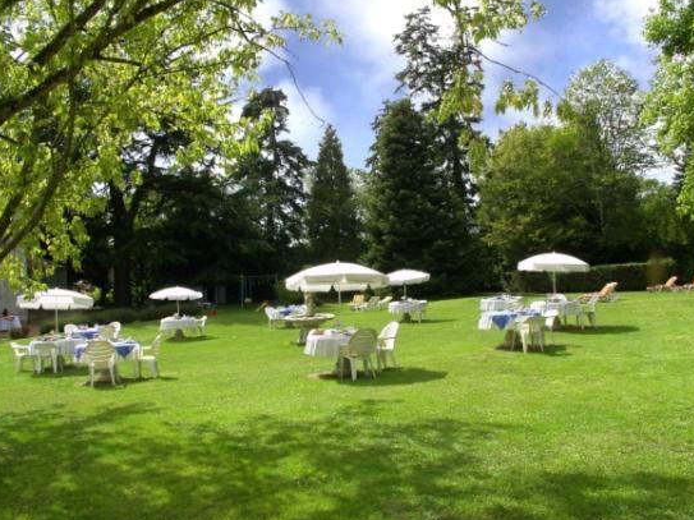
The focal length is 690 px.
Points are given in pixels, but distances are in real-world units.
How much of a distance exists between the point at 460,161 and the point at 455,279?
12.0m

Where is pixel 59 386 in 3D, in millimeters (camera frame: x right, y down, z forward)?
(-5648, 2486, 13528)

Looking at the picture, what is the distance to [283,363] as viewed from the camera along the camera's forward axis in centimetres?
1549

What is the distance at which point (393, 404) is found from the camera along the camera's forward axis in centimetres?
957

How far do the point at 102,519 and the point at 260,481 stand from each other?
4.49 feet

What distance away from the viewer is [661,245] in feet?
127

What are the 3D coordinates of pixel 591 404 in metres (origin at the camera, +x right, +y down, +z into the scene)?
(3.13, 1.85, 8.74)

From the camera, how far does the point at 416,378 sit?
12.0 metres

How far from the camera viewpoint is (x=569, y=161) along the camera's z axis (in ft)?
133

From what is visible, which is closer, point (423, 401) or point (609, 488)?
point (609, 488)

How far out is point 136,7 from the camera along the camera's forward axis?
5.97 meters

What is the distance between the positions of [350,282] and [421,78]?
3357 centimetres

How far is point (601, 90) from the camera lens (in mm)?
42913

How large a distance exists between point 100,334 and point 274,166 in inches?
1430

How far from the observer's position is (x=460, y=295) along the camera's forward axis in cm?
3880

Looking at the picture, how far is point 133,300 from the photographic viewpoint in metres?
45.8

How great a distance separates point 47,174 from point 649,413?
7.19 meters

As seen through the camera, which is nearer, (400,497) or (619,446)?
(400,497)

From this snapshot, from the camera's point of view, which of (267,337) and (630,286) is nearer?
(267,337)

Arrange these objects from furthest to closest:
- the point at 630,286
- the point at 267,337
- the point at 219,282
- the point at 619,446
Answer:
the point at 219,282 > the point at 630,286 > the point at 267,337 > the point at 619,446

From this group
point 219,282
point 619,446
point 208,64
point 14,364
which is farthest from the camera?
point 219,282

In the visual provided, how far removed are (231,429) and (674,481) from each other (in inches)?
192

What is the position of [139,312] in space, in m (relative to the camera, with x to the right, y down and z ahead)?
(-9.77, 2.47, 32.46)
